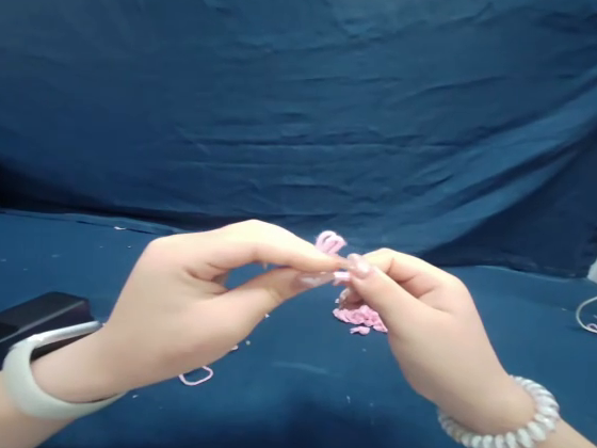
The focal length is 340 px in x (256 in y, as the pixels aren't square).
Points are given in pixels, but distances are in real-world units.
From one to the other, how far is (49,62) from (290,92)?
476 millimetres

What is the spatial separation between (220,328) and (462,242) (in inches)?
29.31

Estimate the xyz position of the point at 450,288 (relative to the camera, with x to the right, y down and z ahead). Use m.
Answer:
(0.082, 0.046, 0.174)

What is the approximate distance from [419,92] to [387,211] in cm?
30.0

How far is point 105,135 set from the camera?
0.728 meters

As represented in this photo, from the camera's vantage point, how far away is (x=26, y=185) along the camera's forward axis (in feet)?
2.693

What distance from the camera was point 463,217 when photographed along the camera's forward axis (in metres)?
0.670

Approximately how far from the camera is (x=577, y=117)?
0.569 meters

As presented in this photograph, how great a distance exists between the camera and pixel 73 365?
0.152 meters

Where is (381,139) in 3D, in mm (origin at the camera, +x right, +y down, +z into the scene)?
(163, -217, 646)

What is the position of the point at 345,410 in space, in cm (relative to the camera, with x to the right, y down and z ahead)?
(4.6, 24.2, 31.7)

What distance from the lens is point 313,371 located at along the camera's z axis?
0.366m

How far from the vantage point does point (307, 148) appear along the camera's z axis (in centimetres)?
67.9

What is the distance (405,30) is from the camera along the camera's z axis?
551mm

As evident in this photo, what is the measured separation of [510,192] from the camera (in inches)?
25.09

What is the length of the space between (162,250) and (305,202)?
60.0cm
